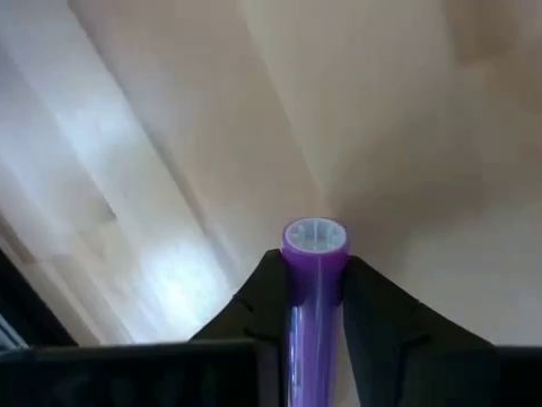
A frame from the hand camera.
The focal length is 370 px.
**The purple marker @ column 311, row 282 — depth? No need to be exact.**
3 in.

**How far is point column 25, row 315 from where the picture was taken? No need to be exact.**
8 in.

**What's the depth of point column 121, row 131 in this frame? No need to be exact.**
4 in.

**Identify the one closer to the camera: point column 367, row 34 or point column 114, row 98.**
Point column 367, row 34.

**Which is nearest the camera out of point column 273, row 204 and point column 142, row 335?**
Point column 273, row 204.

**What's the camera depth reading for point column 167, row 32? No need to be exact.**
3 in.

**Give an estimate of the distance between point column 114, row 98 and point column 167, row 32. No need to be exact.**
1 in.

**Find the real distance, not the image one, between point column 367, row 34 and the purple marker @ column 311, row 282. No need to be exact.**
2 in.

